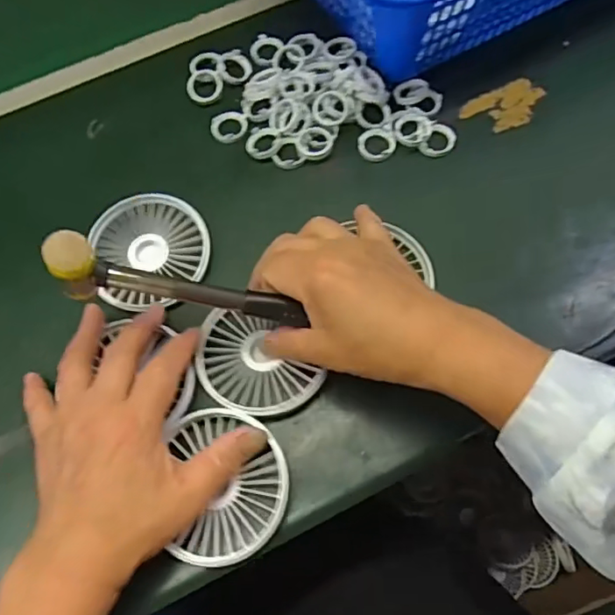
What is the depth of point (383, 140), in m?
0.425
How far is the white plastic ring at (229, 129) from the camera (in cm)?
44.5
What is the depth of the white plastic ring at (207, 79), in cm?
45.5
